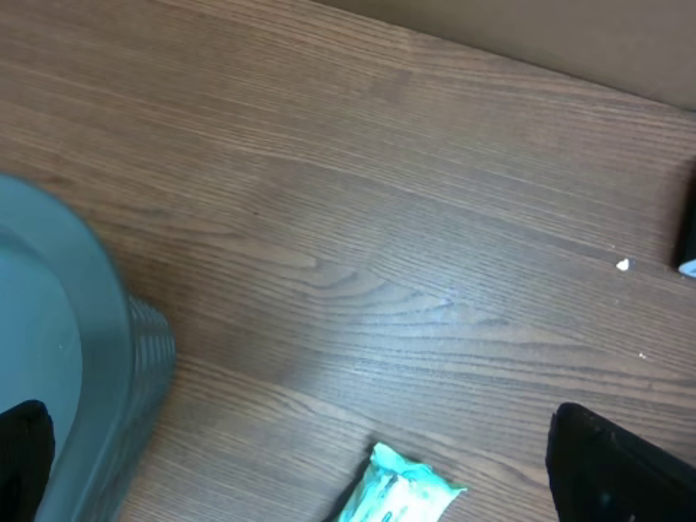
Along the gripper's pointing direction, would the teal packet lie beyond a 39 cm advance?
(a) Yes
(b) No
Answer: b
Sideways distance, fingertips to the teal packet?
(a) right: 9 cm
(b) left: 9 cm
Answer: a
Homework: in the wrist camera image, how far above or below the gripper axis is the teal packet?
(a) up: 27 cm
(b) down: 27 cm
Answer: b
